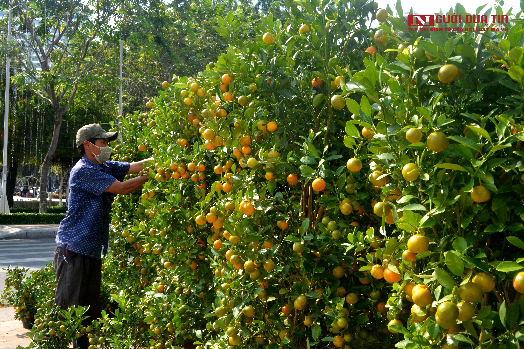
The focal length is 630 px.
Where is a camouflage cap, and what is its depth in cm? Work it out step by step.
Pixel: (94, 134)
Edge pixels: (76, 134), (118, 132)
Size in the image = √((118 − 76)² + (134 − 132)²) = 42 px
True size ≈ 26.2 cm
Distance = focal length × true size / size in the image = 630 × 26.2 / 42 = 393.0 cm
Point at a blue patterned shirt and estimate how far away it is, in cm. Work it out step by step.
Pixel: (89, 207)
Edge pixels: (78, 252), (104, 162)
Size in the image = √((104 − 78)² + (252 − 162)²) = 94 px
True size ≈ 57.6 cm
Distance = focal length × true size / size in the image = 630 × 57.6 / 94 = 386.0 cm
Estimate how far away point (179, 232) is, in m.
3.39
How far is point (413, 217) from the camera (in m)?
2.79
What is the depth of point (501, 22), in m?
2.91
